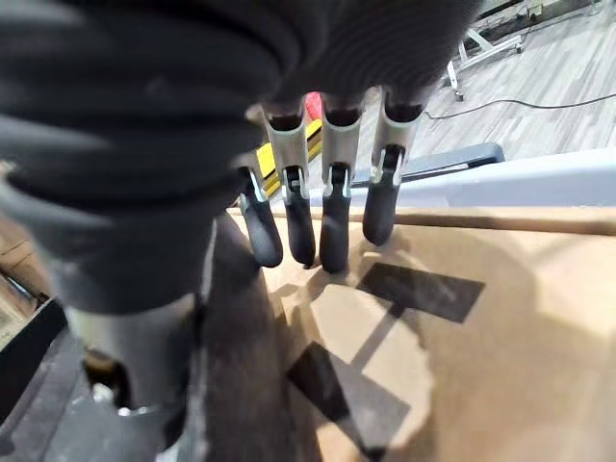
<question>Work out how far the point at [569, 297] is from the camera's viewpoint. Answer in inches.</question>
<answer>I'd estimate 3.0 inches.</answer>
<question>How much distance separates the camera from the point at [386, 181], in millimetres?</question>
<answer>It's roughly 119 millimetres from the lens.</answer>
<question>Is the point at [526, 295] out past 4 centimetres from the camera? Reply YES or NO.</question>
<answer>YES</answer>
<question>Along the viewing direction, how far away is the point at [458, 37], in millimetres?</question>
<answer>Approximately 70 millimetres.</answer>
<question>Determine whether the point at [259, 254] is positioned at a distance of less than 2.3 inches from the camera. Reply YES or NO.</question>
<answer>NO</answer>
